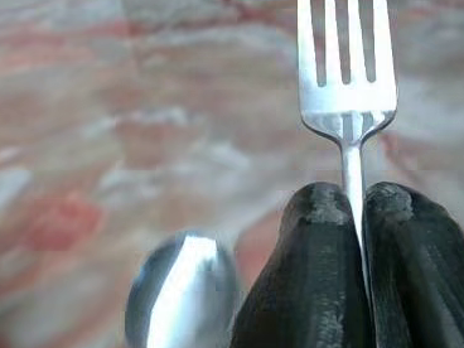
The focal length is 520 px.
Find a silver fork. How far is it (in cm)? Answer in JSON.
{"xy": [342, 111], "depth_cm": 11.9}
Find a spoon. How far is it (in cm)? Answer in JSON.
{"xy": [184, 293], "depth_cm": 15.7}
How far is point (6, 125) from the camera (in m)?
0.294
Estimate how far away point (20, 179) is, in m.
0.249
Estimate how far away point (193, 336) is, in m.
0.150
